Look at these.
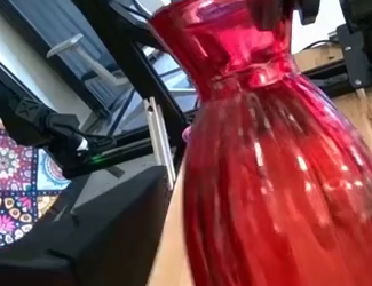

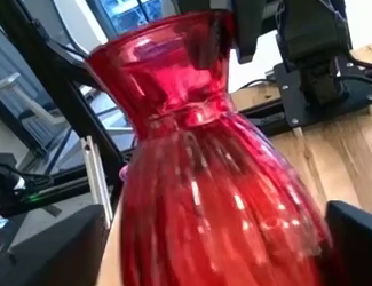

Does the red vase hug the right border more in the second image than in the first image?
no
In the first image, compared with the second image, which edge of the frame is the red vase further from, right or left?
left
